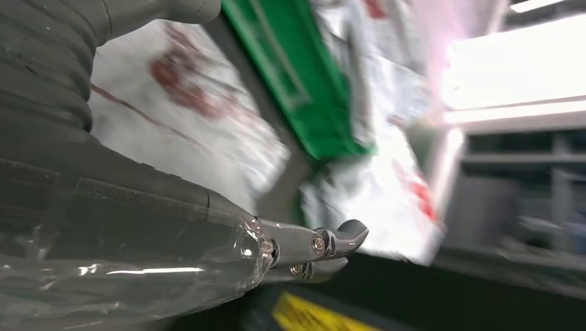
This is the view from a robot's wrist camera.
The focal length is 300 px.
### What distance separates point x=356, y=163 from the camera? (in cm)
45.9cm.

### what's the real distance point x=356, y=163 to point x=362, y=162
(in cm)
1.1cm.

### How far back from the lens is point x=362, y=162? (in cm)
46.4cm.

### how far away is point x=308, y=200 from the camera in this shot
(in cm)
43.6cm.

